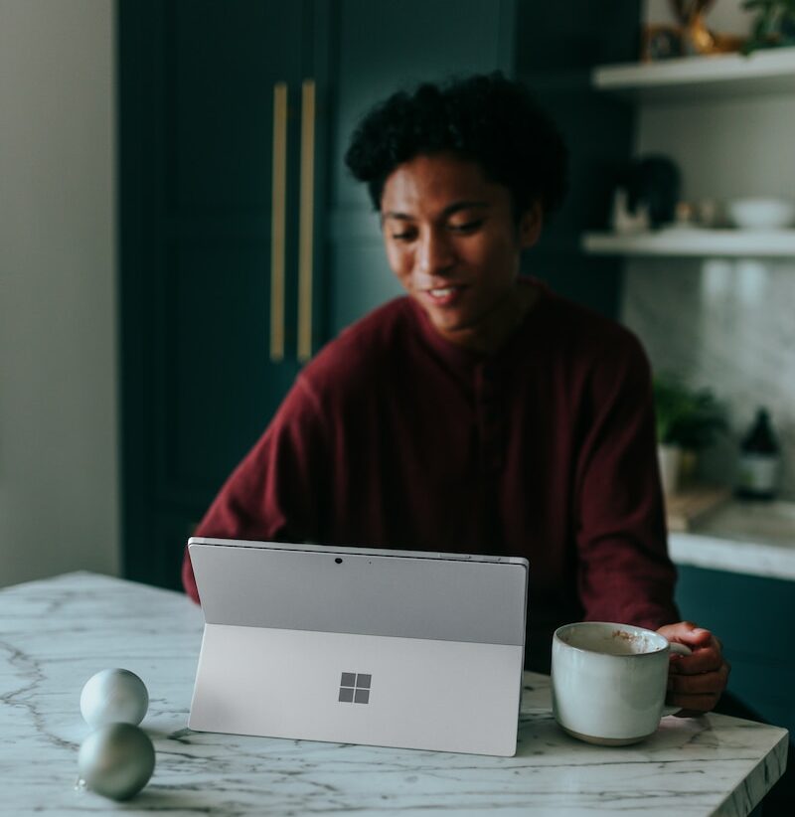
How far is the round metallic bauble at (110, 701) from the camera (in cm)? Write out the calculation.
Opposite edges: (79, 697), (148, 697)
True size ≈ 6.5 cm
Size in pixels = 148 − 79 = 69 px
Focal length ≈ 1000 px
Distance from the camera = focal length × true size ÷ size in pixels = 1000 × 6.5 ÷ 69 = 94.2 cm
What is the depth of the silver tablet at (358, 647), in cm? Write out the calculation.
Opposite edges: (203, 634), (525, 656)
True size ≈ 30.8 cm
Size in pixels = √((525 − 203)² + (656 − 634)²) = 323 px
Distance from the camera = focal length × true size ÷ size in pixels = 1000 × 30.8 ÷ 323 = 95.4 cm
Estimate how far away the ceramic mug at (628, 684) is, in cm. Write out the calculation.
Opposite edges: (551, 652), (688, 652)
True size ≈ 12.6 cm
Size in pixels = 688 − 551 = 137 px
Distance from the camera = focal length × true size ÷ size in pixels = 1000 × 12.6 ÷ 137 = 92.0 cm
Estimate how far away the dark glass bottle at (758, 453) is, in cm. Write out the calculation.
Opposite edges: (762, 406), (755, 499)
True size ≈ 22.2 cm
Size in pixels = √((762 − 755)² + (499 − 406)²) = 93 px
Distance from the camera = focal length × true size ÷ size in pixels = 1000 × 22.2 ÷ 93 = 238.7 cm
